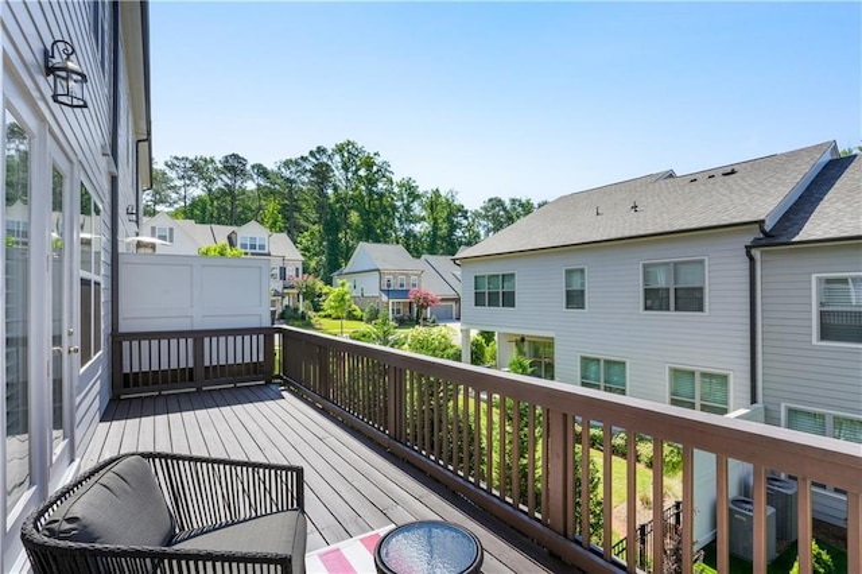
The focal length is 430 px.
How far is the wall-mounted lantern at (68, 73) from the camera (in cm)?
234.2
